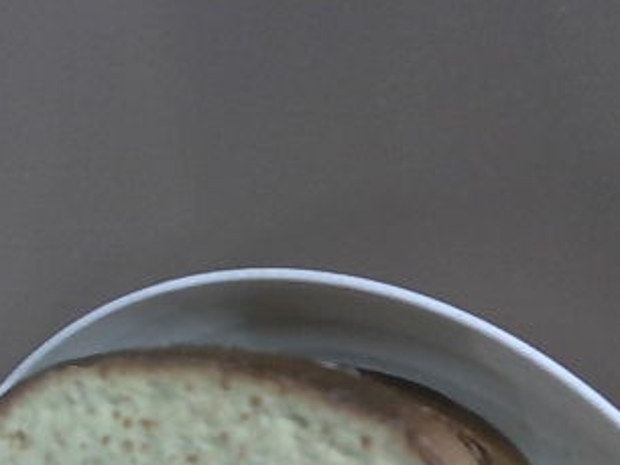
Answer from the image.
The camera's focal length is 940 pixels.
<question>Give me the depth of the spot at pixel (403, 55).</question>
<answer>about 0.19 m</answer>
<question>Quick sanity check: the spot at pixel (157, 407) more than 0.39 m out from the camera?</question>
<answer>no</answer>
<question>For this image, determine the depth of the spot at pixel (334, 19).</question>
<answer>about 0.20 m</answer>
<question>Measure how far the spot at pixel (403, 55) and the spot at pixel (137, 114) are from each other.</question>
<answer>about 0.07 m</answer>
<question>How far is the spot at pixel (244, 449) from where the picture was taken?</question>
<answer>about 0.16 m</answer>
